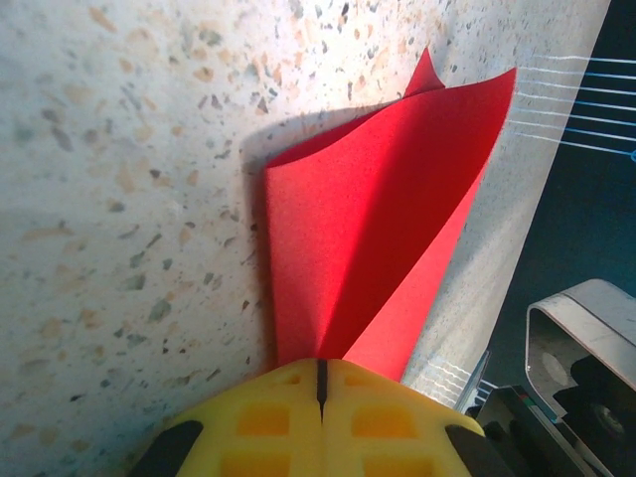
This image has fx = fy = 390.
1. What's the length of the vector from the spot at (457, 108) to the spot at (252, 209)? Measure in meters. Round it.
about 0.07 m
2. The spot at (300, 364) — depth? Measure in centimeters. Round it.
about 8 cm
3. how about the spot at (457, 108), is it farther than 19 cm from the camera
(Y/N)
N
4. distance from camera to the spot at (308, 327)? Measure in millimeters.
about 86 mm
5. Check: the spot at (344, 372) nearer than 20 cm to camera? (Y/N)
Y
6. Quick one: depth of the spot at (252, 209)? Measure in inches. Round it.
about 3 in
